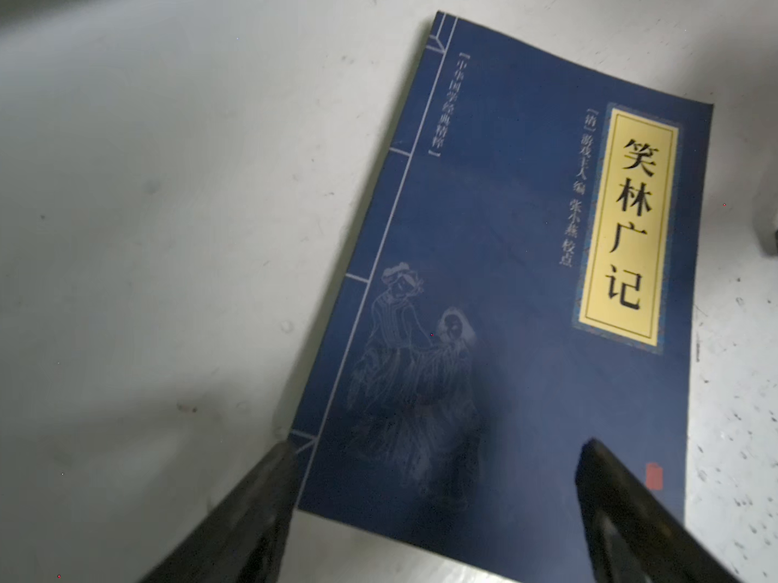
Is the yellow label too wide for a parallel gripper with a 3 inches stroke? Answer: no
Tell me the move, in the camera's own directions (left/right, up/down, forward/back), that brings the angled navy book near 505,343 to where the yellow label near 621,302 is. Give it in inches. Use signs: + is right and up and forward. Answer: (1.8, 0.5, 0.4)
